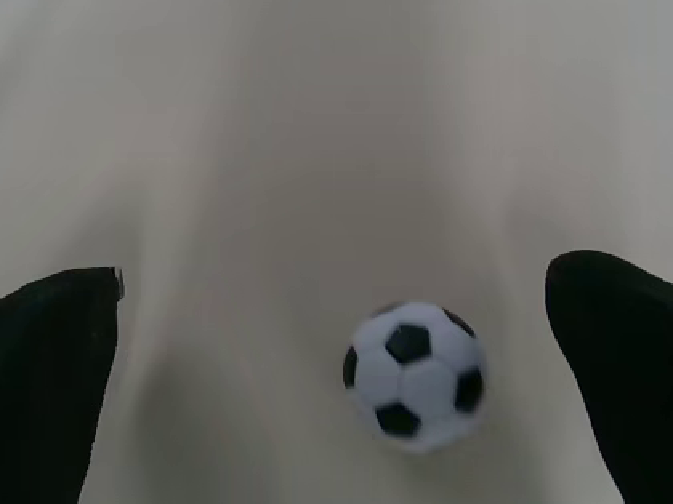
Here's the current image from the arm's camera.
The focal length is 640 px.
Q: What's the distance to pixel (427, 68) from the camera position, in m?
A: 0.143
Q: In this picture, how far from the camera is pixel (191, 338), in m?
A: 0.114
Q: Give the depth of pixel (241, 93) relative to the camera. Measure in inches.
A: 5.5
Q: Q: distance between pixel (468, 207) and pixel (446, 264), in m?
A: 0.015
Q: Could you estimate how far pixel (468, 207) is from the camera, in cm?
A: 12.7
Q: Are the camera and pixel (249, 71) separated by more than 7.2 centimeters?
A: yep
